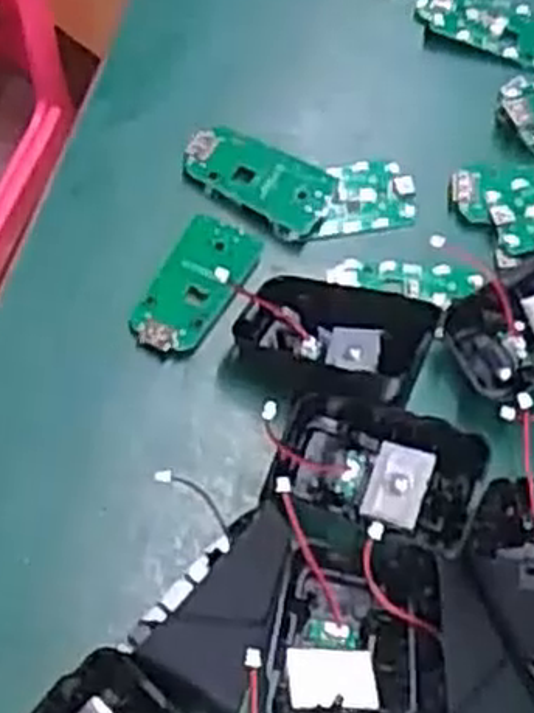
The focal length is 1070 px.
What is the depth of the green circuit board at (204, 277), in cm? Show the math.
Endpoints: (235, 227), (153, 352)
Actual size ≈ 5.9 cm
Apparent size = √((235 - 153)² + (352 - 227)²) = 149 px
Depth = focal length · actual size / apparent size = 1070 · 5.9 / 149 = 42.4 cm
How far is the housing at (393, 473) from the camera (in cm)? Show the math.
Endpoints: (281, 437), (476, 491)
Actual size ≈ 7.0 cm
Apparent size = √((476 - 281)² + (491 - 437)²) = 202 px
Depth = focal length · actual size / apparent size = 1070 · 7.0 / 202 = 37.1 cm
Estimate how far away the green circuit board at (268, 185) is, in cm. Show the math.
Endpoints: (185, 147), (325, 216)
Actual size ≈ 6.5 cm
Apparent size = √((325 - 185)² + (216 - 147)²) = 156 px
Depth = focal length · actual size / apparent size = 1070 · 6.5 / 156 = 44.6 cm
